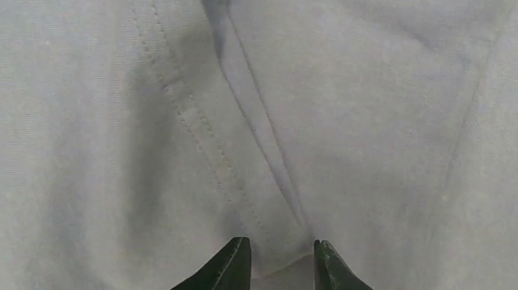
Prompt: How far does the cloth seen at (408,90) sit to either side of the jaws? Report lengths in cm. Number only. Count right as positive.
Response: 4.6

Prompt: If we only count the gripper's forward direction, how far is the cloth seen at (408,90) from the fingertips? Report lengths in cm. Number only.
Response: 4.4

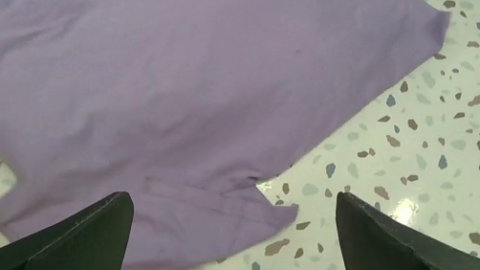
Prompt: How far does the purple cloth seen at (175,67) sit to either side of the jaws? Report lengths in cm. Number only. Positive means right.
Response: -9.4

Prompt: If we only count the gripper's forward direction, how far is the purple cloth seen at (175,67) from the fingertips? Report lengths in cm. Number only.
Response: 32.8

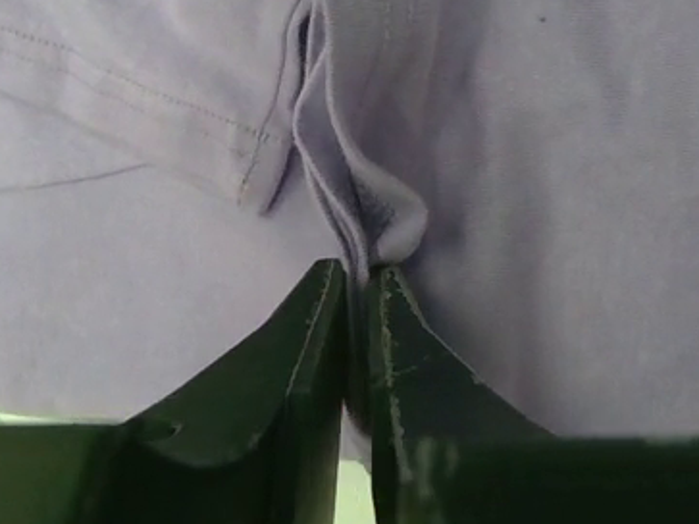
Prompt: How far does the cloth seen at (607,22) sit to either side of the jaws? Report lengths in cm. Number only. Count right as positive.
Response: 5.6

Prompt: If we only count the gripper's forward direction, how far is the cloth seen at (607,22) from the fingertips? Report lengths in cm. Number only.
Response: 5.5

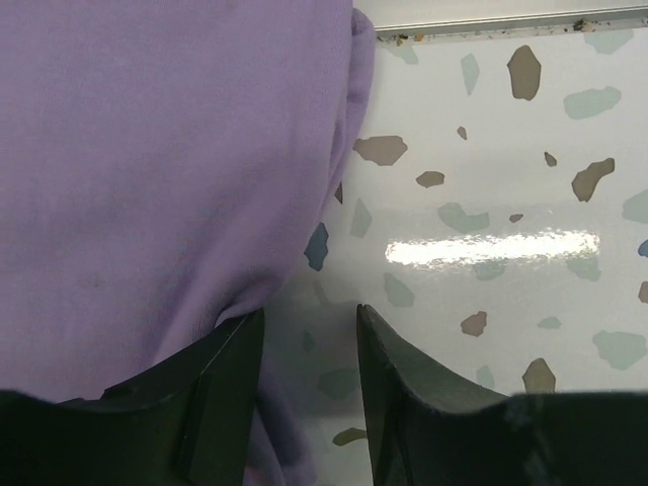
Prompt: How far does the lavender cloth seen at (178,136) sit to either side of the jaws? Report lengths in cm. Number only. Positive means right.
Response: -4.8

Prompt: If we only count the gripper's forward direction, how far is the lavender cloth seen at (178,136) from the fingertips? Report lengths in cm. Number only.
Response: 4.8

